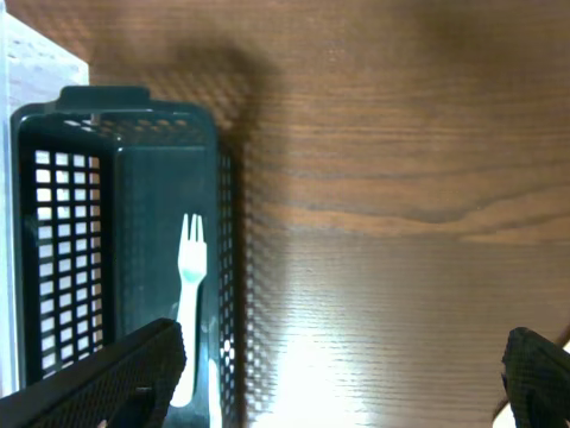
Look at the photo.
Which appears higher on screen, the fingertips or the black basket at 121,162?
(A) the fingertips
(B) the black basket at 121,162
B
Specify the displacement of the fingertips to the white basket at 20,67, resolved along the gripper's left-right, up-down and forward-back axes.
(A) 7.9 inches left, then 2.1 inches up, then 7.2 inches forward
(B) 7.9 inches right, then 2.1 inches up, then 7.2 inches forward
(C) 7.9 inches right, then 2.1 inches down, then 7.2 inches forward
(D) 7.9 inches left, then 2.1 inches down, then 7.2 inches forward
A
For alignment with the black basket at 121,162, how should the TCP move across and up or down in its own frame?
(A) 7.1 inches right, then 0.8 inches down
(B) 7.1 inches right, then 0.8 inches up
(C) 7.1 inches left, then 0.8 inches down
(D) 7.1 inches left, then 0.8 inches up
C
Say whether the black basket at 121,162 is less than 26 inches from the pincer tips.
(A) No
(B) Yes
B
